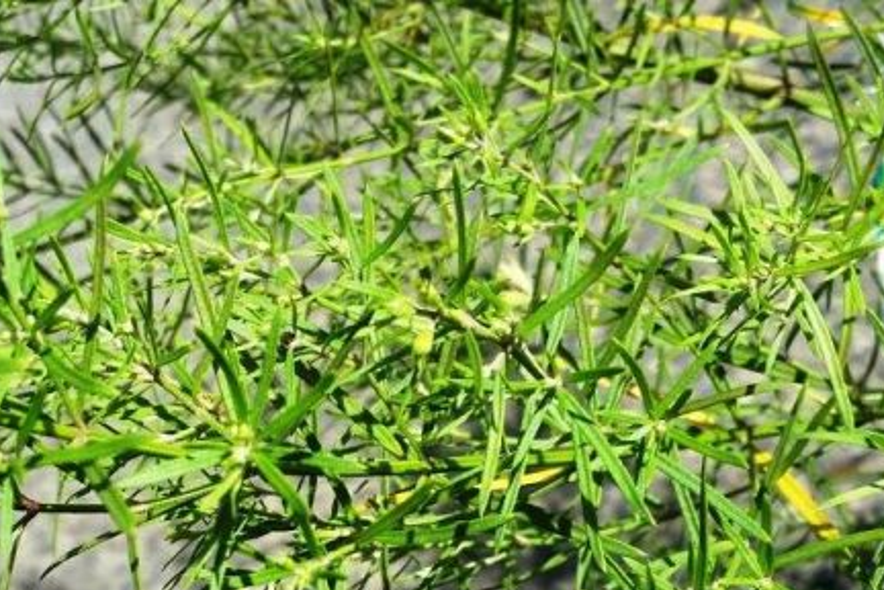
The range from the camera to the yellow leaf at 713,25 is 72.8 centimeters.
